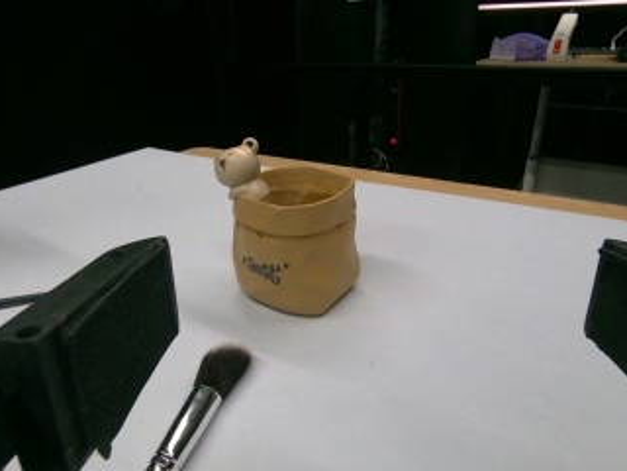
**Which lies at the greater depth: the spot at x=138, y=169 or the spot at x=140, y=124?**
the spot at x=140, y=124

**What's the depth to the spot at x=175, y=413? [cm]**
21.2cm

**Estimate depth: the pot. [cm]**
24.6cm

